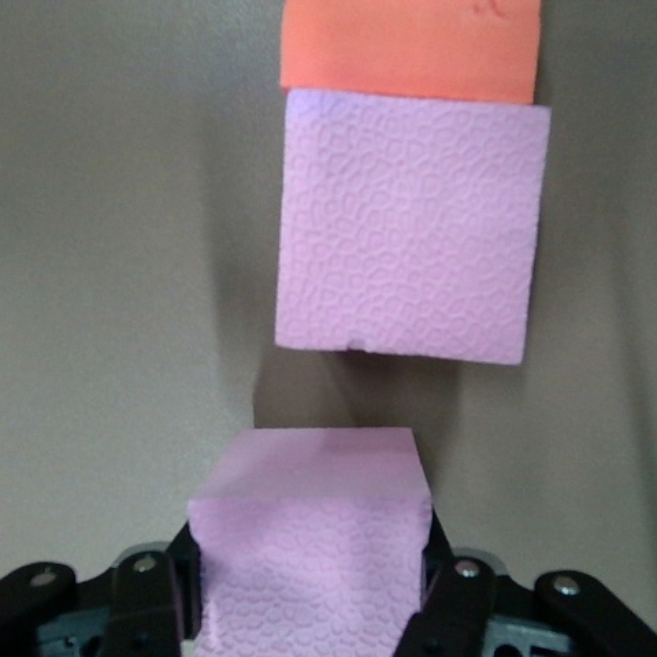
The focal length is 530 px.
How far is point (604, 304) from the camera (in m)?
0.184
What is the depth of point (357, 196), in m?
0.121
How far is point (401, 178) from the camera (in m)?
0.120
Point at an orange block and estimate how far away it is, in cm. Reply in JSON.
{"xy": [422, 48], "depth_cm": 11.8}
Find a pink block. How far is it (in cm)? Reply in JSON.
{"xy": [409, 211], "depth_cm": 12.1}
